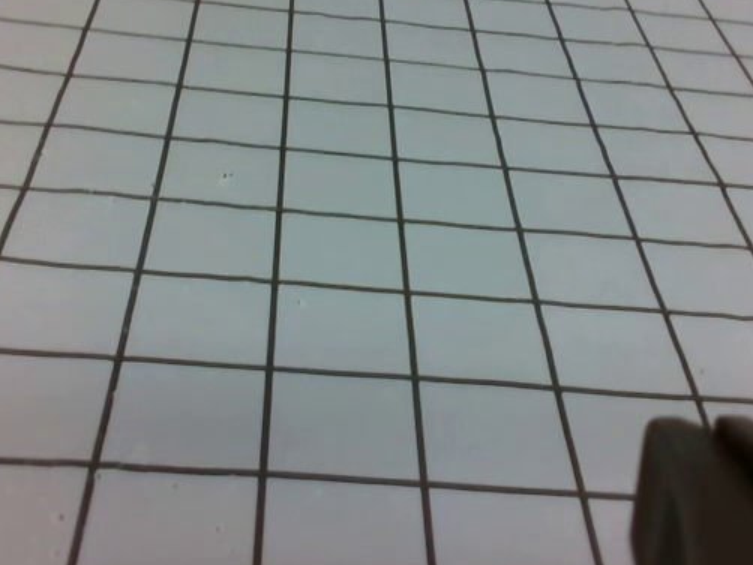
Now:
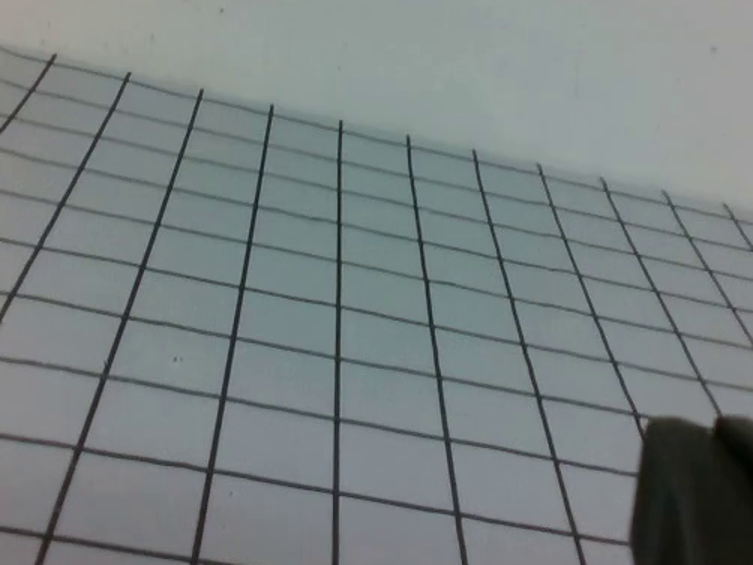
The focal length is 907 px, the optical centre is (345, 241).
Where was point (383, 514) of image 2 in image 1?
[456, 308]
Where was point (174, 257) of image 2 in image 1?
[211, 72]
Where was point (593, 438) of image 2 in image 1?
[675, 213]
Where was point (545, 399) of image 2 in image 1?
[620, 179]
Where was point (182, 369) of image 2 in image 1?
[232, 184]
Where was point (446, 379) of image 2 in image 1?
[512, 170]
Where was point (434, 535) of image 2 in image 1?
[512, 323]
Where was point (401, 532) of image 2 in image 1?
[477, 323]
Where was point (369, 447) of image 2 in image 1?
[436, 244]
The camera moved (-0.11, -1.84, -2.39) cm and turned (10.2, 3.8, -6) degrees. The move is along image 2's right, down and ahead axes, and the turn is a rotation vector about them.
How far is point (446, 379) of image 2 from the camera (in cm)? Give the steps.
In image 1: (512, 170)
Lens distortion: small
With the camera's turn undone = (512, 170) rotated by (-10.2, -3.8, 6) degrees = (449, 346)
Parallax in y = 346 - 379 = -33 px
Pixels from centre = 346 - 241 = 105 px
Depth = (focal length × move down - pixels from centre × move ahead) / parallax = (907 × (-1.84) - 105 × (-2.39)) / (-33) = (-1668.88 - (-250.95)) / (-33) = -1417.93 / (-33) = 43.0 cm
